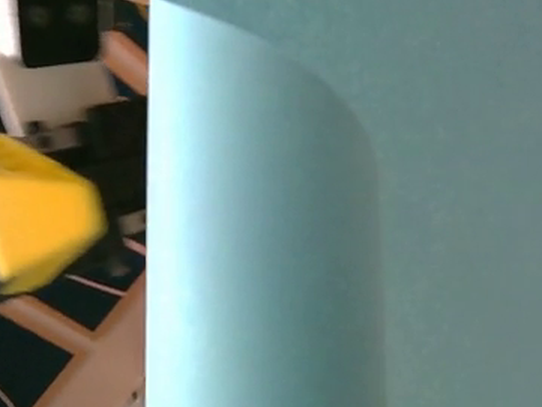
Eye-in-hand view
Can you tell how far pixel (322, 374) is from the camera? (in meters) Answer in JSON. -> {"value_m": 0.054}
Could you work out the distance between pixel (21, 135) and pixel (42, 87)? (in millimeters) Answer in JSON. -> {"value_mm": 23}
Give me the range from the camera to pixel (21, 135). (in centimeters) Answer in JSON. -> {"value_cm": 26.0}
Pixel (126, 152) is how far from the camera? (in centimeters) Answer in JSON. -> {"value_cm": 27.2}
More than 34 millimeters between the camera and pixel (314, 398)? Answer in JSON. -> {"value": true}
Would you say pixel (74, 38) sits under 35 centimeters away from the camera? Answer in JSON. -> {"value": true}
